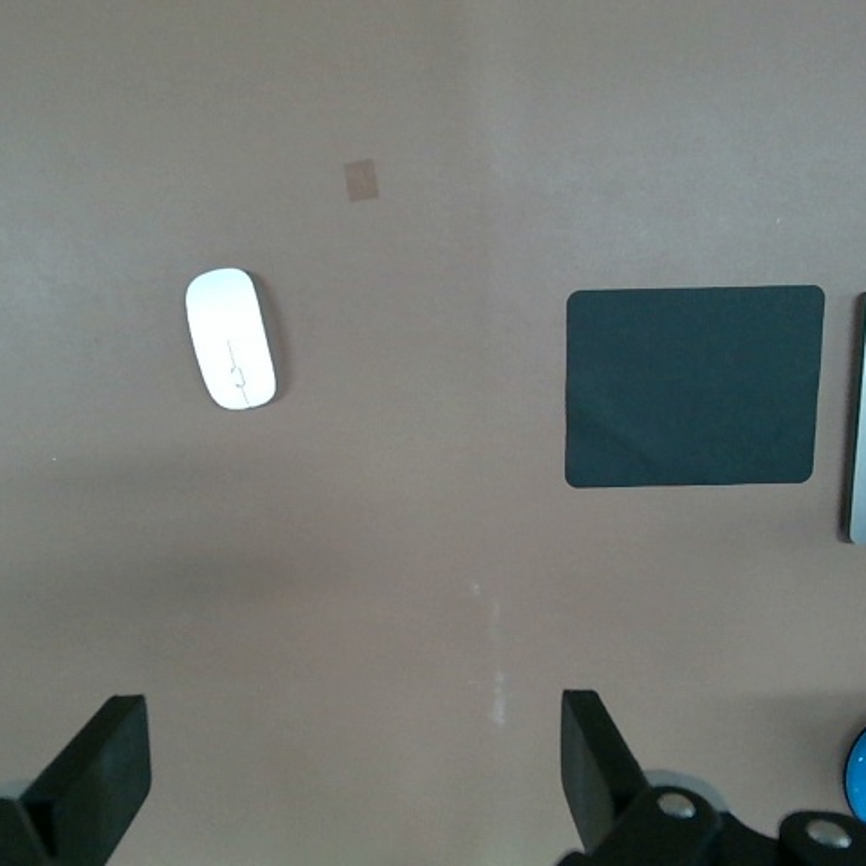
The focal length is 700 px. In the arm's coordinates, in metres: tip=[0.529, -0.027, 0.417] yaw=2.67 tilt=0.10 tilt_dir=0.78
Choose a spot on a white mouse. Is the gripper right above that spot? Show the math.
White mouse: at (226, 325)
Going straight down, the gripper lands at: (405, 422)
Offset right in the image ≈ -0.142 m
Offset up in the image ≈ 0.083 m
Image right, in the arm's axes = (cos(yaw), sin(yaw)) = (cos(2.67), sin(2.67)) = (-0.891, 0.454)
Image up, in the arm's axes = (-sin(yaw), cos(yaw)) = (-0.454, -0.891)
Move = offset right × image right + offset up × image up = -0.142 × (-0.891, 0.454) + 0.083 × (-0.454, -0.891) = (0.089, -0.138) m
Target = tip + move = (0.529, -0.027) + (0.089, -0.138) = (0.618, -0.165) m
Distance to move = √(0.089² + (-0.138)²) = 0.164 m
Lined up (within 0.02 m)? 0.164 ≥ 0.02, so no
